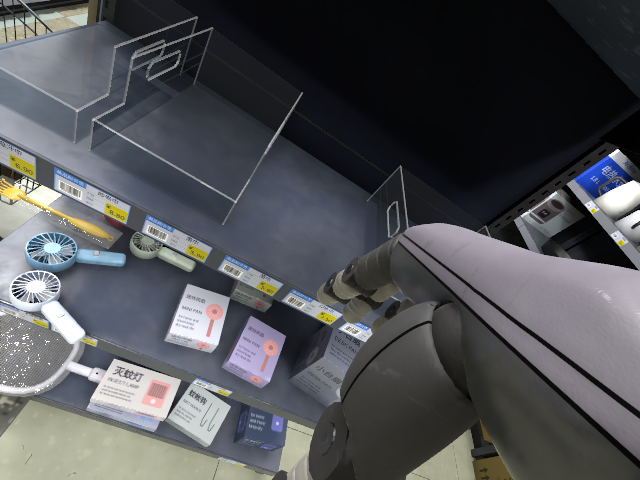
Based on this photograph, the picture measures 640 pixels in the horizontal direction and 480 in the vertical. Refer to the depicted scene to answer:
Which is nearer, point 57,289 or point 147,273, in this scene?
point 57,289

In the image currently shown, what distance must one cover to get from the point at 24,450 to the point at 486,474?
187.1 centimetres

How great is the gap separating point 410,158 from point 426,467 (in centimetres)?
150.6

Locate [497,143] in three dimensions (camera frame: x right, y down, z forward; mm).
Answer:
(373, -203, 670)

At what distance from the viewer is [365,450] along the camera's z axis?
3.06 inches

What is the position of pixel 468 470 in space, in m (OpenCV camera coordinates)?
(0.756, 1.174, 1.623)

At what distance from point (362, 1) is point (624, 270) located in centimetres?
64.0

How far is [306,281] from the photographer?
0.481 metres

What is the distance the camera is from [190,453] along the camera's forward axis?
1042 mm

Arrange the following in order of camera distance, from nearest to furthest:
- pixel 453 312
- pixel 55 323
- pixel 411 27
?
pixel 453 312
pixel 411 27
pixel 55 323

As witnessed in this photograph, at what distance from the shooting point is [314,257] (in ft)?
1.718

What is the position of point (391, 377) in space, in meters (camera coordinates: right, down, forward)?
(0.016, 0.032, 0.073)

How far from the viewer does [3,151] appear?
0.367m

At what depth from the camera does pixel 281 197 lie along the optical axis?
57.1 cm

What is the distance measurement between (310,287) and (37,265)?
1.941 feet

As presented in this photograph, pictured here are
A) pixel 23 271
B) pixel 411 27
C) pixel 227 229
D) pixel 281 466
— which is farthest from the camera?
pixel 281 466

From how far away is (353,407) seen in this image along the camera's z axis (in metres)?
0.080

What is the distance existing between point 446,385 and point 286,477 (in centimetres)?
6.9

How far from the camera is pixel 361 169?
75.1 cm

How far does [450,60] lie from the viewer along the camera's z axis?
58.3 centimetres

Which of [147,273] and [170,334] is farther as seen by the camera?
[147,273]

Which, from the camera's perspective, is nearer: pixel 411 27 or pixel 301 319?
pixel 411 27

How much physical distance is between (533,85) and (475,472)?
1847mm
